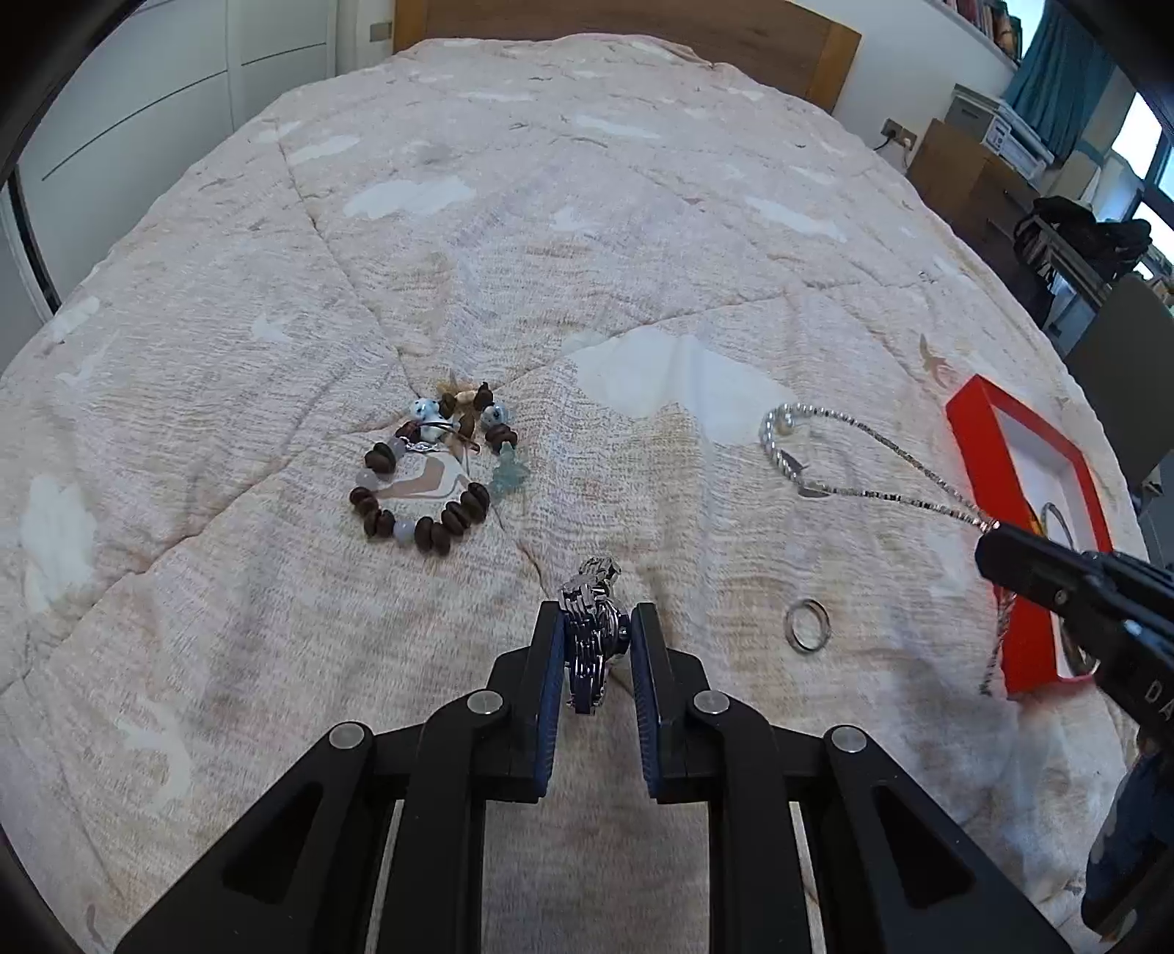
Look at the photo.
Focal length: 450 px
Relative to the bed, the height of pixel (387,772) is 5.6 cm.
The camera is 13.7 cm above the bed.
